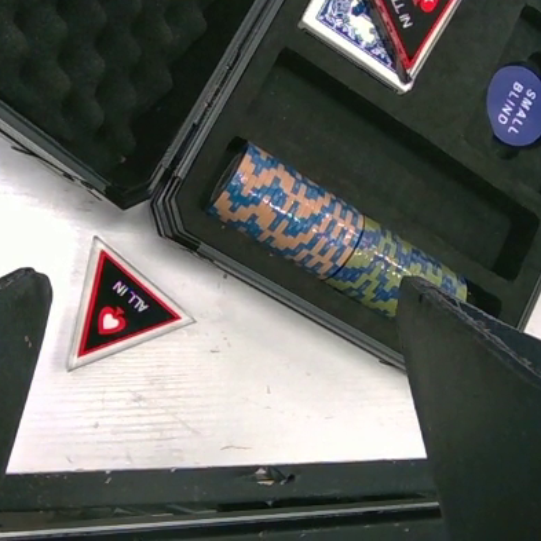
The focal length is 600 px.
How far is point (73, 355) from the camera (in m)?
0.307
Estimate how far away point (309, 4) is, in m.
0.292
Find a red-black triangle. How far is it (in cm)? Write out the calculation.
Pixel: (128, 310)
Endpoints: (76, 355), (142, 281)
Apparent size = √((142 - 76)² + (355 - 281)²) = 99 px
Actual size ≈ 5.1 cm
Distance = focal length × actual size / apparent size = 600 × 5.1 / 99 = 30.9 cm
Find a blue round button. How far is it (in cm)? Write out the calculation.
Pixel: (516, 92)
Endpoints: (518, 65), (518, 146)
Apparent size = 146 - 65 = 81 px
Actual size ≈ 4.8 cm
Distance = focal length × actual size / apparent size = 600 × 4.8 / 81 = 35.6 cm
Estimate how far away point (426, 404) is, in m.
0.123
